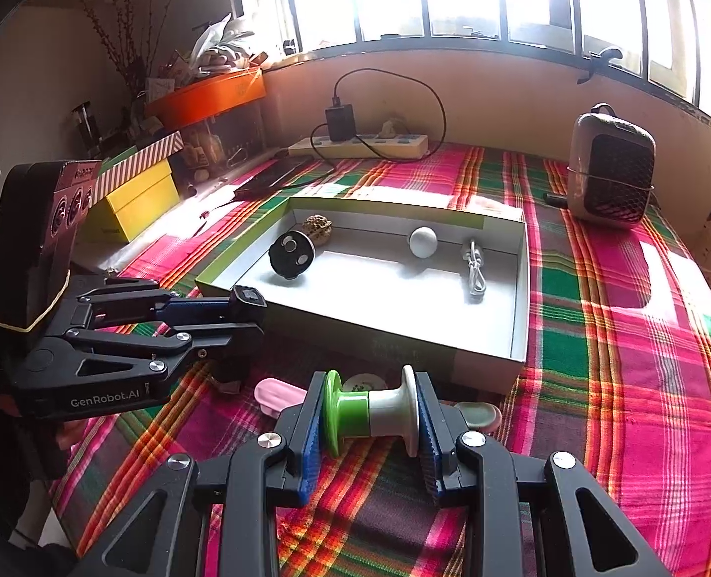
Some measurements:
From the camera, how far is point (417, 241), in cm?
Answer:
25.2 cm
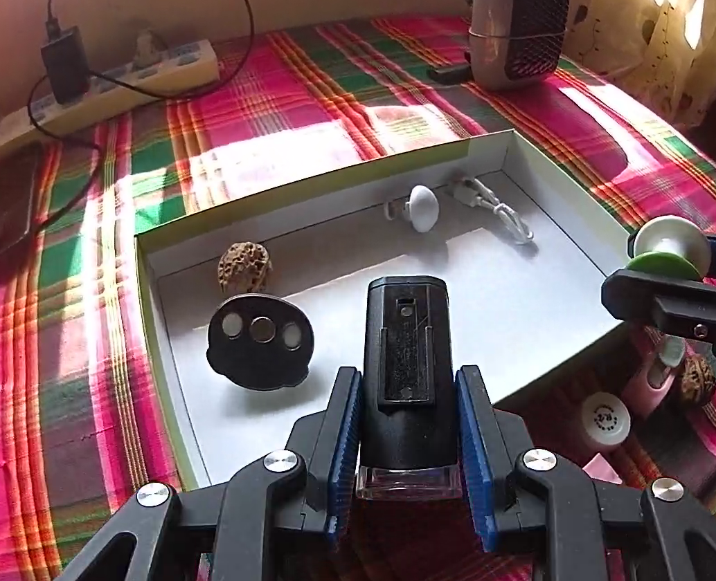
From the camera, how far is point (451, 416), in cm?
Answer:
10.7 cm
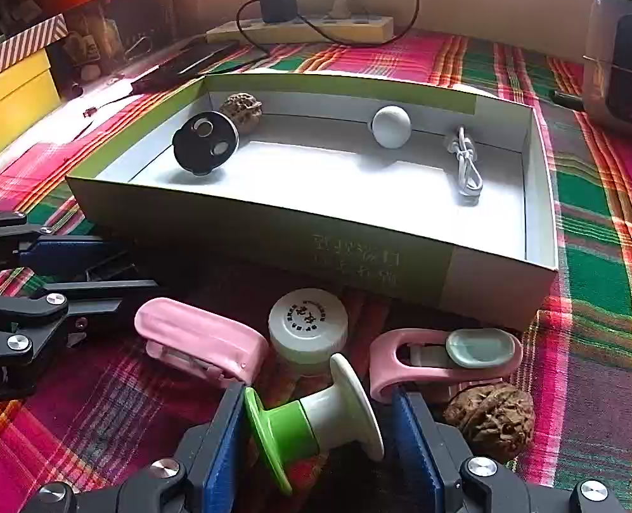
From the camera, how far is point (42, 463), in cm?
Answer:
11.0 cm
